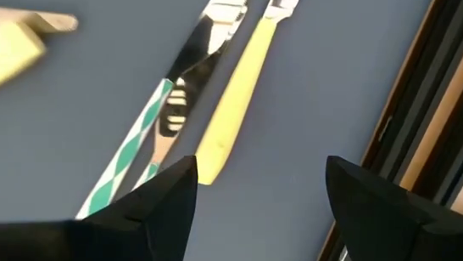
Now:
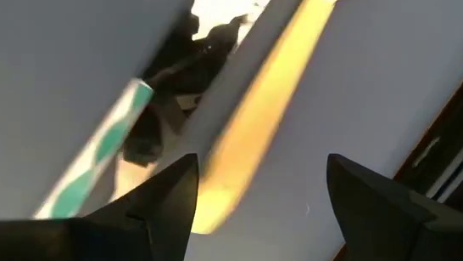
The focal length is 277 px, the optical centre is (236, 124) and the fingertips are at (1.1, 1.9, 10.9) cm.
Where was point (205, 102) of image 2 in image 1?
[205, 93]
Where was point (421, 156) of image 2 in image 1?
[382, 132]
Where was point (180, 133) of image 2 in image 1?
[191, 113]
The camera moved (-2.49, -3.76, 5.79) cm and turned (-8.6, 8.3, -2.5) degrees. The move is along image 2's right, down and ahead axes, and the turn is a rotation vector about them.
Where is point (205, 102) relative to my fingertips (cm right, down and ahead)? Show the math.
In image 1: (205, 93)
Lens distortion: small
Corrected for the turn = (205, 93) rotated by (8.6, -8.3, 2.5) degrees = (164, 46)
Shift in y = 46 - 102 = -56 px
Pixels from centre = 46 - 124 = -78 px
Depth = (focal length * move down - pixels from centre * move ahead) / shift = (277 * (-3.76) - (-78) * 5.79) / (-56) = (-1041.52 - (-451.62)) / (-56) = -589.9 / (-56) = 10.5 cm
Right of the camera = (x - centre x) * depth / focal length = (205 - 236) * 10.5 / 277 = -1.2 cm
Down from the camera = (y - centre y) * depth / focal length = (102 - 124) * 10.5 / 277 = -0.8 cm
Offset = (right, down, depth) - fingertips = (-1.2, -0.8, 10.5) - (1.1, 1.9, 10.9) = (-2.3, -2.7, -0.4) cm
Between the fingers? no
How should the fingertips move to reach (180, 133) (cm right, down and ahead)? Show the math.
In image 1: (191, 113)
Lens distortion: small
Corrected for the turn = (191, 113) rotated by (8.6, -8.3, 2.5) degrees = (149, 67)
Shift in y = 67 - 133 = -66 px
Pixels from centre = 67 - 124 = -57 px
Depth = (focal length * move down - pixels from centre * move ahead) / shift = (277 * (-3.76) - (-57) * 5.79) / (-66) = (-1041.52 - (-330.03)) / (-66) = -711.49 / (-66) = 10.8 cm
Right of the camera = (x - centre x) * depth / focal length = (180 - 236) * 10.8 / 277 = -2.2 cm
Down from the camera = (y - centre y) * depth / focal length = (133 - 124) * 10.8 / 277 = 0.4 cm
Offset = (right, down, depth) - fingertips = (-2.2, 0.4, 10.8) - (1.1, 1.9, 10.9) = (-3.3, -1.5, -0.1) cm
Between the fingers? maybe
